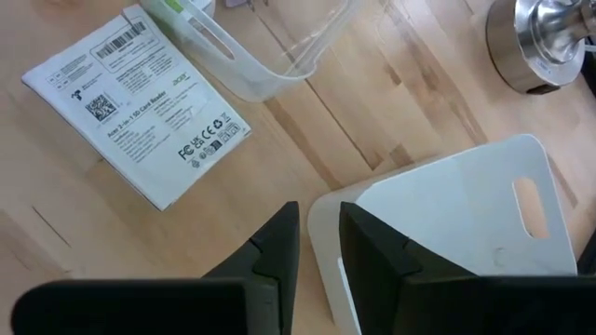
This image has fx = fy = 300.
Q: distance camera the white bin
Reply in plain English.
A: Its depth is about 28.8 cm.
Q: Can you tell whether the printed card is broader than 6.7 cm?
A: yes
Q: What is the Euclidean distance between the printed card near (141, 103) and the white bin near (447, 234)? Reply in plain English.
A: Roughly 28.2 cm in a straight line.
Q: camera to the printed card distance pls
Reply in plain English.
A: The printed card sits about 19.9 cm away.
